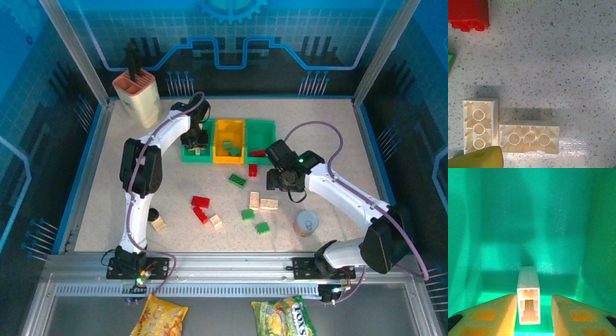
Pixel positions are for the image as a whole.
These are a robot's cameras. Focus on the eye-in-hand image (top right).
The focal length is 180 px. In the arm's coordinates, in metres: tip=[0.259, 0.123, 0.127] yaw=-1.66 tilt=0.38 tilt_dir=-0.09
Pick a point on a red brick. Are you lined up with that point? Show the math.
Red brick: pixel (464, 3)
Going straight down, the gripper lands at: (559, 110)
Offset right in the image ~ -0.088 m
Offset up in the image ~ 0.110 m
Image right, in the arm's axes = (cos(yaw), sin(yaw)) = (cos(-1.66), sin(-1.66)) = (-0.089, -0.996)
Image up, in the arm's axes = (-sin(yaw), cos(yaw)) = (0.996, -0.089)
Move = offset right * image right + offset up * image up = -0.088 * (-0.089, -0.996) + 0.110 * (0.996, -0.089) = (0.117, 0.078) m
New position = tip + move = (0.259, 0.123) + (0.117, 0.078) = (0.376, 0.201) m
Distance to move = sqrt(0.117**2 + 0.078**2) = 0.141 m
Lined up (within 0.02 m)? 0.141 >= 0.02, so no
